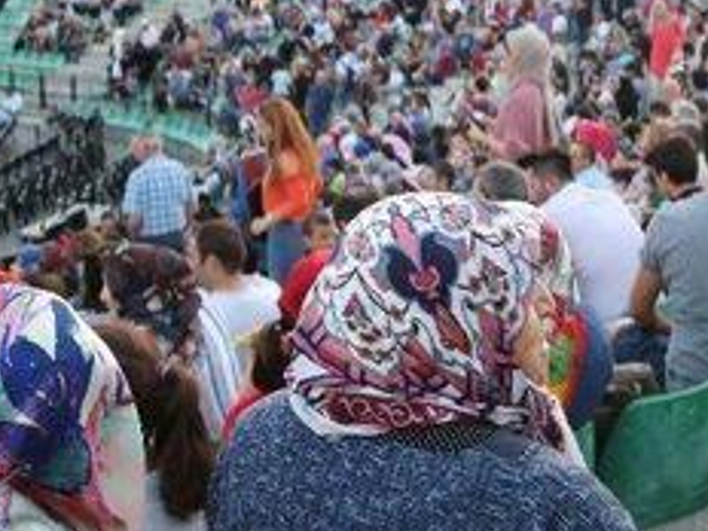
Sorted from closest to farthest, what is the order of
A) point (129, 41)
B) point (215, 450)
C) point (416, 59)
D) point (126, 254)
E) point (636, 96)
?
point (215, 450) → point (126, 254) → point (636, 96) → point (416, 59) → point (129, 41)

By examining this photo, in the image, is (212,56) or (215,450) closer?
(215,450)

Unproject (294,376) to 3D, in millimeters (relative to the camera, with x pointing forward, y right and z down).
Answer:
(2010, -84, 160)

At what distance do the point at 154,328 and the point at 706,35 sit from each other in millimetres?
12994

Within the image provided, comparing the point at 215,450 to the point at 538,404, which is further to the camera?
the point at 215,450

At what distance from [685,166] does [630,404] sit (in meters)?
1.88

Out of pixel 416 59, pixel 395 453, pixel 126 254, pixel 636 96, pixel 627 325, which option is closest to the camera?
pixel 395 453

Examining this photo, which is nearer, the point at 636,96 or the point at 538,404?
the point at 538,404

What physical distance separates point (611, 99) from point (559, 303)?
36.2ft

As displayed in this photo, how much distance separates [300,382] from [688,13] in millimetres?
18070

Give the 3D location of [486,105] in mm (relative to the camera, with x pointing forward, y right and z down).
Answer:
(13952, 1388, -1673)

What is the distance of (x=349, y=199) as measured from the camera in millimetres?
6281

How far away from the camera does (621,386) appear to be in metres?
4.43

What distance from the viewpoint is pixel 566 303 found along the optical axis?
351 centimetres

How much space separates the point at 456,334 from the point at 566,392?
198 centimetres

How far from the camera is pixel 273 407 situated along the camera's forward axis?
208cm

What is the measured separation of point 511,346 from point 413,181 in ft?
22.6

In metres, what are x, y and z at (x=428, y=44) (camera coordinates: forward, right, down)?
(20.80, 1.16, -3.45)

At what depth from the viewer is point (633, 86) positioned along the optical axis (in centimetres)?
1409

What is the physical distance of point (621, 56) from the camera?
17.1 m

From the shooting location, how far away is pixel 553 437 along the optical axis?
2.11 m

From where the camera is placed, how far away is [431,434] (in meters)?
1.86

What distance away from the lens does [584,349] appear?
3.77 m
